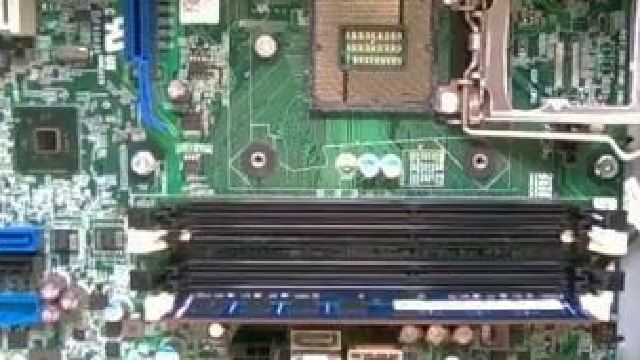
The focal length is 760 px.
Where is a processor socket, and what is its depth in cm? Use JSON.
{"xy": [374, 48], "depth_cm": 25.0}
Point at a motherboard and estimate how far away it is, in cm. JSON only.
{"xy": [284, 122], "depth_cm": 25.4}
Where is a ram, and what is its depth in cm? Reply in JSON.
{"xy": [378, 305], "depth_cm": 24.2}
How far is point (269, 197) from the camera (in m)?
0.26
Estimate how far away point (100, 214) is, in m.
0.26
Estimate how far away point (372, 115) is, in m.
0.25
